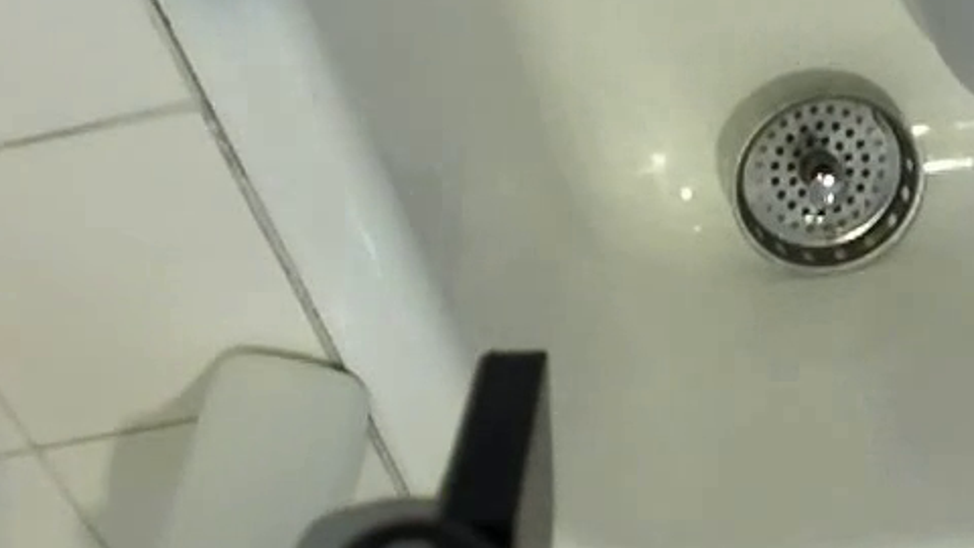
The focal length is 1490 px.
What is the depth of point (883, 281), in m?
0.632
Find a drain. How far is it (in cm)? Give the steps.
Location: (826, 163)
Edge pixels: (818, 73), (835, 267)
Apparent size = sqrt((835 - 818)^2 + (267 - 73)^2) = 195 px
Physical size ≈ 8.4 cm
Distance from the camera = focal length * physical size / apparent size = 1490 * 8.4 / 195 = 64.2 cm
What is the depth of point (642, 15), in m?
0.610
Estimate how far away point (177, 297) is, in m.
0.454
